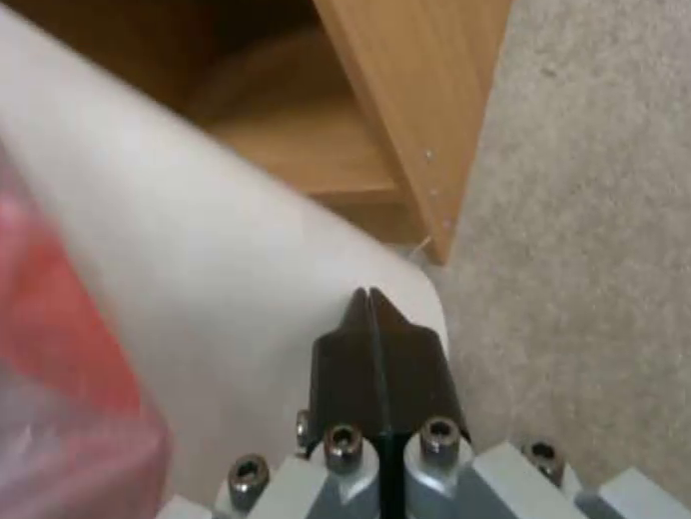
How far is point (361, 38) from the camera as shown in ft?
1.035

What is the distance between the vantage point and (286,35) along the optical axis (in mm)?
594

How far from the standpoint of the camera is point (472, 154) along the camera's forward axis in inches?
17.73

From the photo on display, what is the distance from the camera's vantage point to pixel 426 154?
0.390 metres

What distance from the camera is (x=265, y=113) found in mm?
528

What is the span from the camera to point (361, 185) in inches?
15.79

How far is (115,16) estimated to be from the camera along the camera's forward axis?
57.4cm

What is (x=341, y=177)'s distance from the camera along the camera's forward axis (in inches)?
16.41

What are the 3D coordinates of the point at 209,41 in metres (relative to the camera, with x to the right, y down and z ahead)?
(-0.193, -0.230, 0.687)

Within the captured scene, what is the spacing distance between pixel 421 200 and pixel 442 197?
31 mm

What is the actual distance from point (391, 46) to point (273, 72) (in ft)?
0.842

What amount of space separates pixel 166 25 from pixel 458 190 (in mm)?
430

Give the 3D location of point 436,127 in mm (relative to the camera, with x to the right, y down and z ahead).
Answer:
(74, -80, 400)

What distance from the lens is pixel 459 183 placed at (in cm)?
43.2

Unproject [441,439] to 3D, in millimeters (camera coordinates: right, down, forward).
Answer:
(18, 25, 91)

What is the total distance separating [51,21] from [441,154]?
1.408 feet

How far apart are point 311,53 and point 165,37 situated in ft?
0.721
